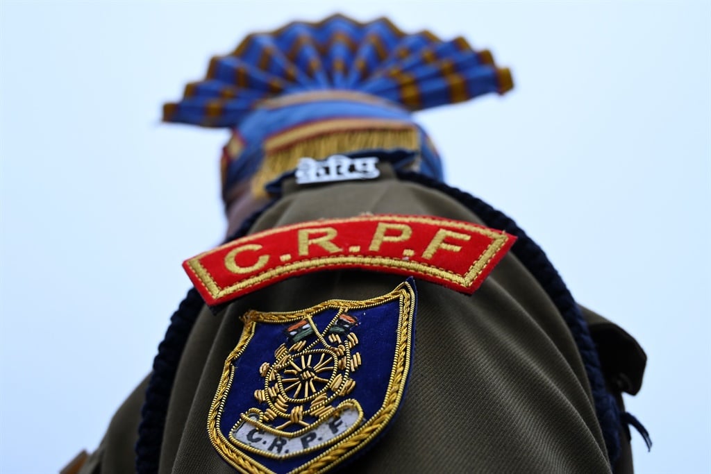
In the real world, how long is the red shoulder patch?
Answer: ~10.0 centimeters
